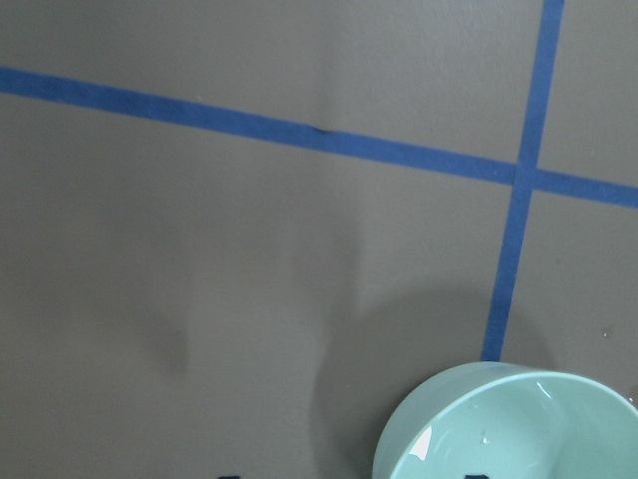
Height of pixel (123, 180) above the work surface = 0.000 m
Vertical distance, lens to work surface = 0.196 m
